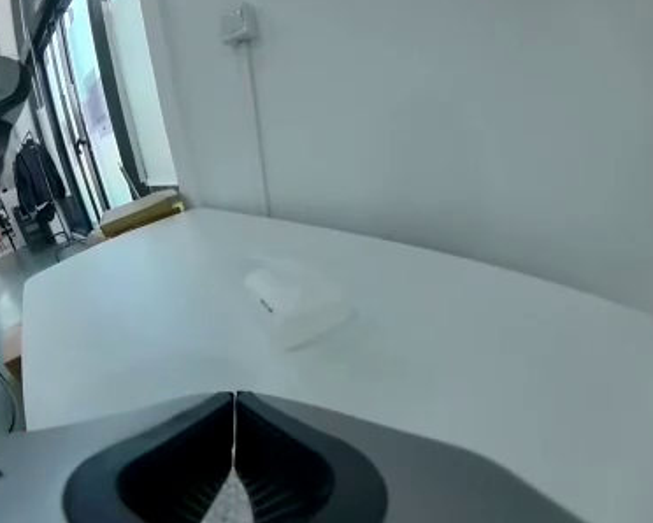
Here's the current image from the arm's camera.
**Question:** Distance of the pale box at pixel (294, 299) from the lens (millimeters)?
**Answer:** 273 mm

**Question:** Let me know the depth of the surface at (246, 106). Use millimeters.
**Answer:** 592 mm

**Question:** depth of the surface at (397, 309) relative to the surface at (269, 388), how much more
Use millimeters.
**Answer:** 109 mm

